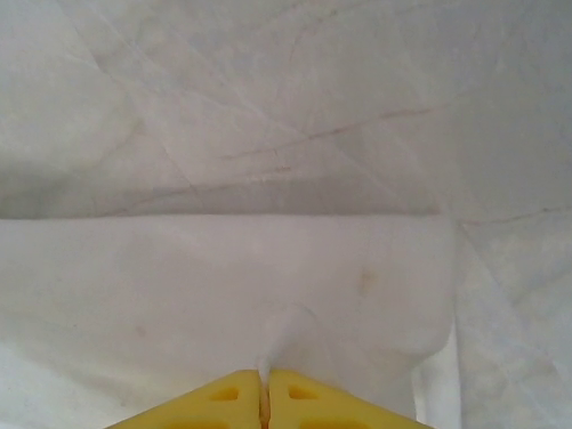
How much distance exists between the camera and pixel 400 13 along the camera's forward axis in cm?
12.4

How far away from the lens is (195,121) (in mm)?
130

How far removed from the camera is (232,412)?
0.071 m

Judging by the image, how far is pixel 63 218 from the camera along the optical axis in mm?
135

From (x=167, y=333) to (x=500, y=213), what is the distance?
102 millimetres

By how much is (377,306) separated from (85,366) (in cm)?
9.2

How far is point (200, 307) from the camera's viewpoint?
0.433 feet

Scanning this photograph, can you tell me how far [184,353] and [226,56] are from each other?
88 millimetres

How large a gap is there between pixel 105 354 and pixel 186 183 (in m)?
0.059

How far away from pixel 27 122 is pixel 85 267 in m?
0.048

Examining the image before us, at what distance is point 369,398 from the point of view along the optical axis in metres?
0.130

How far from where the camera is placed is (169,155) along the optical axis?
0.131m

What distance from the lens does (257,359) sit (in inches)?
5.17

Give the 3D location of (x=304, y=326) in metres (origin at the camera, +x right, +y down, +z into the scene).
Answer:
(0.005, 0.033, 0.130)

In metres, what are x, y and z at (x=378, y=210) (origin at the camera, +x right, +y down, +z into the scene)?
(0.026, -0.001, 0.129)

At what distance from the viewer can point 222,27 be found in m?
0.126

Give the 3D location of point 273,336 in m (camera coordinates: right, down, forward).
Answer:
(-0.004, 0.036, 0.130)
